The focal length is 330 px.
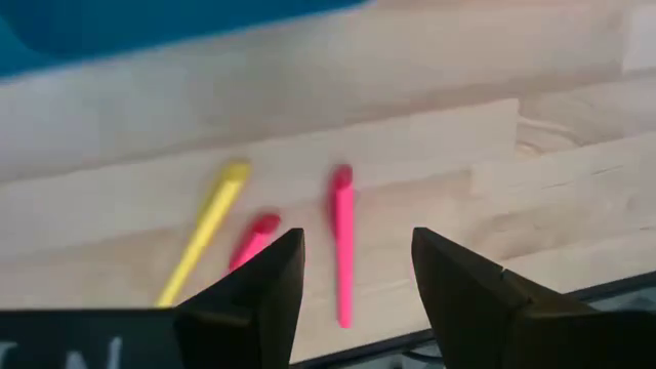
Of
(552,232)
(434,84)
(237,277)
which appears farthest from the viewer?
(552,232)

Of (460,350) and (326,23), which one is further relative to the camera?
(326,23)

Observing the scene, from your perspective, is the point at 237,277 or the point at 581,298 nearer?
the point at 237,277

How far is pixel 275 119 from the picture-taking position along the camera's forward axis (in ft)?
0.661

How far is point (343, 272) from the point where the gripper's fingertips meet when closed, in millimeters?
147

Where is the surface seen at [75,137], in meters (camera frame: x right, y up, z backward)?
(-0.143, 0.028, -0.184)

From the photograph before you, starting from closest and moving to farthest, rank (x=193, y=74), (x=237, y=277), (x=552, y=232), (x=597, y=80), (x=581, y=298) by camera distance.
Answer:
(x=237, y=277), (x=193, y=74), (x=597, y=80), (x=552, y=232), (x=581, y=298)

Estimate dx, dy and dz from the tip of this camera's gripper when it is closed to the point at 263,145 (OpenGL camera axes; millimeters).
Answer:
(-52, 45, -97)

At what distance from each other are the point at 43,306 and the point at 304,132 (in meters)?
0.211

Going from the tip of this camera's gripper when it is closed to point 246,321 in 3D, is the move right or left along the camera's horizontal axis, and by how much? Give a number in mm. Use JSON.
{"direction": "left", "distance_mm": 24}

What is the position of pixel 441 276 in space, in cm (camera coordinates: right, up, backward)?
(2.8, -2.3, -8.4)

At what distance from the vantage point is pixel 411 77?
0.681ft

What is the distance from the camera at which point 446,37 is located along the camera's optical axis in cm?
20.2

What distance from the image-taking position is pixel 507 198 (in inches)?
10.18

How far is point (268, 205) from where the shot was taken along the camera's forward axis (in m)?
0.223

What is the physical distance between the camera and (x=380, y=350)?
0.977 ft

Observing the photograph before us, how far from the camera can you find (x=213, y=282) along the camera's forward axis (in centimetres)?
23.8

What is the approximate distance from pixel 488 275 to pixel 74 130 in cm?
21.5

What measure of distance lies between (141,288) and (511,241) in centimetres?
28.9

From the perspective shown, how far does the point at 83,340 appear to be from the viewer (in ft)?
0.116

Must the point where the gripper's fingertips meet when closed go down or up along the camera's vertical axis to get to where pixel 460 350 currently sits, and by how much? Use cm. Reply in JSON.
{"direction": "down", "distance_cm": 1.8}

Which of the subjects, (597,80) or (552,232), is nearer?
(597,80)

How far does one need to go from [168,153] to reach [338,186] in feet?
0.349

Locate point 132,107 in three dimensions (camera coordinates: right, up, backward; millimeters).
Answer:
(-111, 45, -184)

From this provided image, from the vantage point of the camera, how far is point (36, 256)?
0.206 metres

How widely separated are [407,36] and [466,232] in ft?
0.510

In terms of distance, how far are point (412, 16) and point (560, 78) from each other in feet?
0.388
